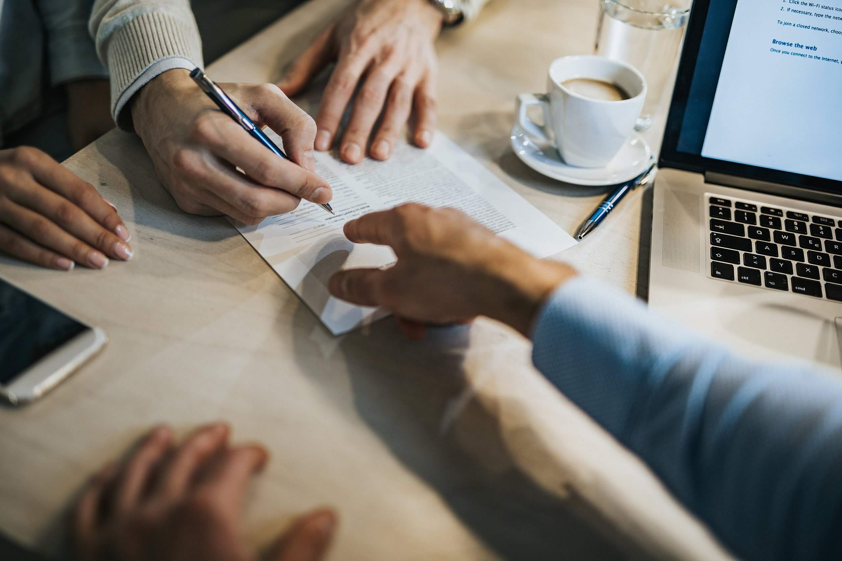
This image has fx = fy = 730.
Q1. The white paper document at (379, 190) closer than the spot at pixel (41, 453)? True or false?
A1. false

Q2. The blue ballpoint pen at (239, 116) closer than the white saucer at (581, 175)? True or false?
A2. true

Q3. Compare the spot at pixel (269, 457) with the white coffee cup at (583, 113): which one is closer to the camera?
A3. spot at pixel (269, 457)

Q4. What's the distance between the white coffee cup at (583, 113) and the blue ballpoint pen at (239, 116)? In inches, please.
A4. 11

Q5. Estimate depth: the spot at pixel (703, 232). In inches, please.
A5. 23

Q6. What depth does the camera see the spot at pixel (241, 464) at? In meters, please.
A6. 0.42

